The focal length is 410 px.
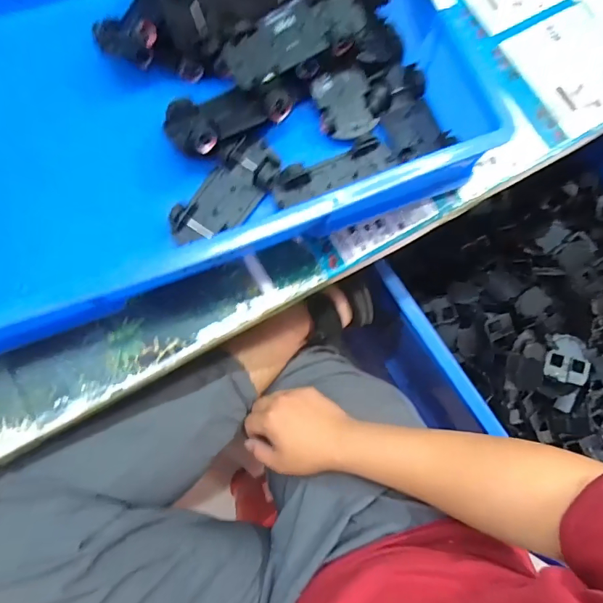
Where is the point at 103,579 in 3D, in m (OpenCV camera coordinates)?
(-0.176, 0.248, 0.351)

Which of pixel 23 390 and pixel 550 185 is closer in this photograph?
pixel 23 390

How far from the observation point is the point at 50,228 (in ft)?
1.850

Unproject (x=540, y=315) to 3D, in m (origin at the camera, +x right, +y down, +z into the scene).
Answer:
(0.337, 0.021, 0.574)

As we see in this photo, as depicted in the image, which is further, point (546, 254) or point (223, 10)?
point (546, 254)

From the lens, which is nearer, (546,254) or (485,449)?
(485,449)

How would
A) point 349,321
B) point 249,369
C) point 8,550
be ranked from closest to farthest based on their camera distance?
1. point 8,550
2. point 249,369
3. point 349,321

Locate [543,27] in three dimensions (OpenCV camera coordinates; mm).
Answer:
(281, -316, 499)

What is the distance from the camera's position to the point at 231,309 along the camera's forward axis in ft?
1.280

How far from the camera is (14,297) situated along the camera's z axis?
46.7 centimetres

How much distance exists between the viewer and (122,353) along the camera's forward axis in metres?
0.379

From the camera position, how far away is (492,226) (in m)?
0.710

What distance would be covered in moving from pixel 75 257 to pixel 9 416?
26.8 cm

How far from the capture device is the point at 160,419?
41.9cm

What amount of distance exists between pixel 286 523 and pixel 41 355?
0.301m

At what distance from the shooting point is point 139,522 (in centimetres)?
40.0

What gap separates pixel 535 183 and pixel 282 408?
55.6 cm

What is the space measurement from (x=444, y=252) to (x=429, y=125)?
1.163ft

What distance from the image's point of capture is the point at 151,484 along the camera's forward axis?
15.85 inches

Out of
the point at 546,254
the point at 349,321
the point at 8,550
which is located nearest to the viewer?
the point at 8,550

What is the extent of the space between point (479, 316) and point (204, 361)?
382mm

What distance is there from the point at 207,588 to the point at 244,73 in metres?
0.503

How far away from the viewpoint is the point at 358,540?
404mm
